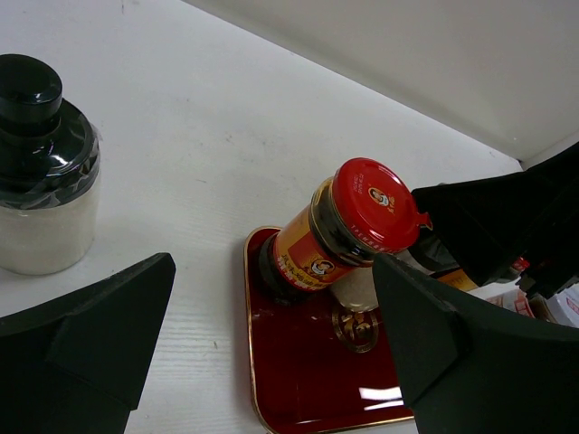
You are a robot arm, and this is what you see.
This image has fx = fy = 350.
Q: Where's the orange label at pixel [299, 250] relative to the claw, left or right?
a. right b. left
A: a
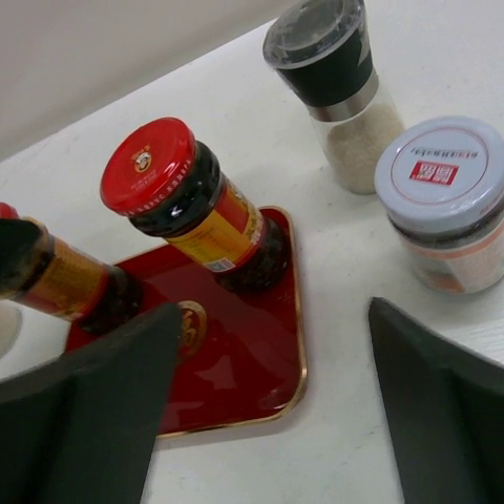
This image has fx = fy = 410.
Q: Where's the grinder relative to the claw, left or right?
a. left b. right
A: b
